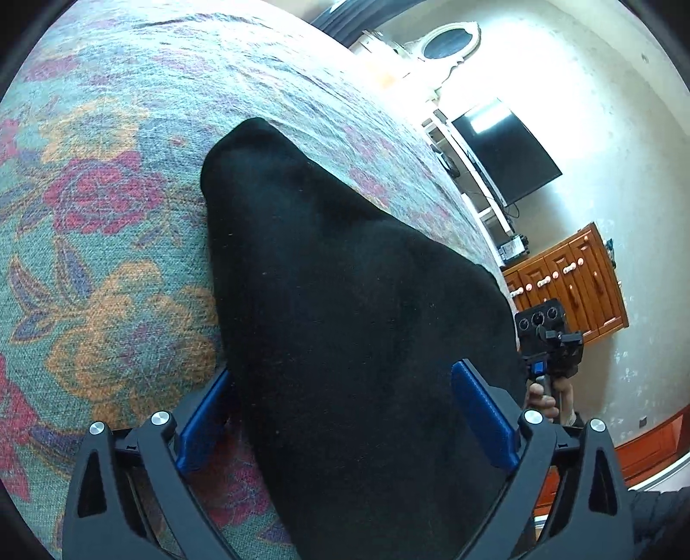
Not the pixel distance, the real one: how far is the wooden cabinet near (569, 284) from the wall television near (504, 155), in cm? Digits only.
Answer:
97.3
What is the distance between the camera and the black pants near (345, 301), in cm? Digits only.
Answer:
12.5
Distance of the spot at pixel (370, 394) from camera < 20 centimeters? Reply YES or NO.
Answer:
YES
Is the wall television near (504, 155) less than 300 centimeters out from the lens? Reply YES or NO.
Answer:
YES
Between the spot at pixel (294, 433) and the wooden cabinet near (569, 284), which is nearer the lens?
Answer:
spot at pixel (294, 433)
